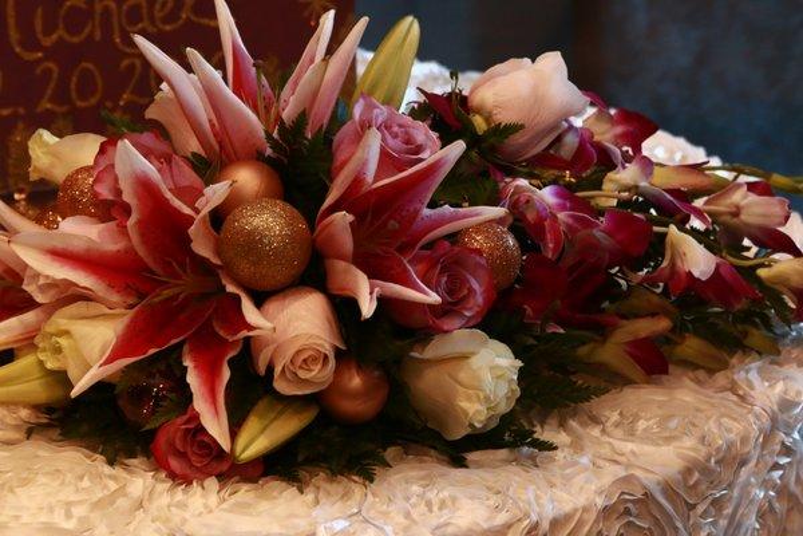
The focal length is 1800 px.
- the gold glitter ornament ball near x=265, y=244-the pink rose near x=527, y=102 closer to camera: gold glitter ornament ball
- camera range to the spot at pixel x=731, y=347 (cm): 137.6
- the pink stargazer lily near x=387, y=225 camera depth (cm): 116.4
